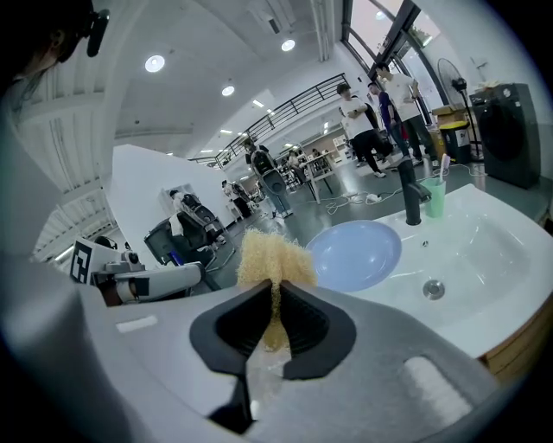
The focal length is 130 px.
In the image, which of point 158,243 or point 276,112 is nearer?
point 158,243

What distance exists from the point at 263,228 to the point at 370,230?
2218mm

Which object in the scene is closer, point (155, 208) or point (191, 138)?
point (155, 208)

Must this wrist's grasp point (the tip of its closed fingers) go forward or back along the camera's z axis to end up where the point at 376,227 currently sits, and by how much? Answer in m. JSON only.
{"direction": "forward", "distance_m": 0.188}

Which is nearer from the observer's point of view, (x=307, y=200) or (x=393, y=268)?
(x=393, y=268)

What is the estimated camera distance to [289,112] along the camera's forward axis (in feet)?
14.793

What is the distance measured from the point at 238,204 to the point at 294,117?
4.011 meters

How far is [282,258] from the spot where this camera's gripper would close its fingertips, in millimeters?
22

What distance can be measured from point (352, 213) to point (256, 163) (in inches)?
62.88

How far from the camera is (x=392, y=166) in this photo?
1.674 meters

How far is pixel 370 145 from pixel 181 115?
21.240 ft

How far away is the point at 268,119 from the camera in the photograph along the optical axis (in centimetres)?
485.3

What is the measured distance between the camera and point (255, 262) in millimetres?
108

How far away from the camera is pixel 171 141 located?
15.587 ft

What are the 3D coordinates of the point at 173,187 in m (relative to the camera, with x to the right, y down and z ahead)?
(-2.799, -0.819, 2.974)

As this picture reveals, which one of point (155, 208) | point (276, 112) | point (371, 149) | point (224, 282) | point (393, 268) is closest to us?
point (393, 268)

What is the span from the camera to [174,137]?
4650 mm

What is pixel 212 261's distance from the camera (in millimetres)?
2079

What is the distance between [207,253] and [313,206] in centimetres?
203.7

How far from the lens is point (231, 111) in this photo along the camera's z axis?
4956 mm

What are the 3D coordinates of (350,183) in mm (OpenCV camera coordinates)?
(1376, -622, 2195)

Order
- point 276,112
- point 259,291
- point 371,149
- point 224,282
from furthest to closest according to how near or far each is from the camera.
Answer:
1. point 276,112
2. point 371,149
3. point 224,282
4. point 259,291

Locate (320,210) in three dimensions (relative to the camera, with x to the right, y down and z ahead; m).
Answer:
(0.663, -0.100, 1.870)

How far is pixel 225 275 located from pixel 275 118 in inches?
233.13

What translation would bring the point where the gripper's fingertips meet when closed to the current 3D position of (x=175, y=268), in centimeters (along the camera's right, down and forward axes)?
(-10.1, 0.2, 0.8)

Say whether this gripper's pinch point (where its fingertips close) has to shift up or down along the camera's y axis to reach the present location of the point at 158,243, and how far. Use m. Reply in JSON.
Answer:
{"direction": "down", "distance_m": 0.350}

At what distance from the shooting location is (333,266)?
1.016 ft
